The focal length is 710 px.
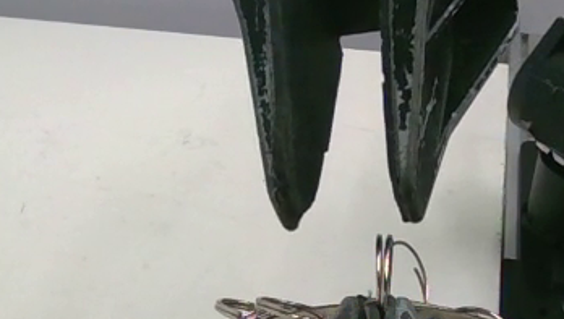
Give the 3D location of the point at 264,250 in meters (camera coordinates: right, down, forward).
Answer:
(-0.010, 0.062, 0.485)

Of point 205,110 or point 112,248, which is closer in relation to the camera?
point 112,248

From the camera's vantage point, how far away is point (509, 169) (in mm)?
545

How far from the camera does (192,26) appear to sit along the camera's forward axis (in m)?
0.808

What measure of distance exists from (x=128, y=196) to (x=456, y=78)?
0.398 metres

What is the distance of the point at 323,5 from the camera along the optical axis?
0.186 metres

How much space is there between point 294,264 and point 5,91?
34.6 centimetres

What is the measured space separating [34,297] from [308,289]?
6.80 inches

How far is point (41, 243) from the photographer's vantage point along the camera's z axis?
50.7 cm

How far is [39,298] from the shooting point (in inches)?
18.33

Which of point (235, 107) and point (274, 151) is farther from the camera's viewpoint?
point (235, 107)

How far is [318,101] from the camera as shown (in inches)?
6.86

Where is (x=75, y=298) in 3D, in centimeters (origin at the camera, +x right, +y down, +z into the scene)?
(-12.9, 8.9, 46.3)

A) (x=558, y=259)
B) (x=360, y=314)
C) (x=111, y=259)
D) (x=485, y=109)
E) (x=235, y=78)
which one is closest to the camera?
(x=360, y=314)

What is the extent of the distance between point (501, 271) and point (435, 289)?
0.158ft

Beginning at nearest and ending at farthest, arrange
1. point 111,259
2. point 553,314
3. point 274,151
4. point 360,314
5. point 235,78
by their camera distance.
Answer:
point 360,314, point 274,151, point 553,314, point 111,259, point 235,78

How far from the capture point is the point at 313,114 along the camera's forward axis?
0.169 metres

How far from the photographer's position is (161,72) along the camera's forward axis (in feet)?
2.247

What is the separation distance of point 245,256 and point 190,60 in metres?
0.273

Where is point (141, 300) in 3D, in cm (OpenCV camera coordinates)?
(-8.7, 9.0, 45.7)

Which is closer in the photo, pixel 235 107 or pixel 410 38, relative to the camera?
pixel 410 38

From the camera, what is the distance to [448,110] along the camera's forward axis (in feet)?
0.562

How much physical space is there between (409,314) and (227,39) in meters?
0.627
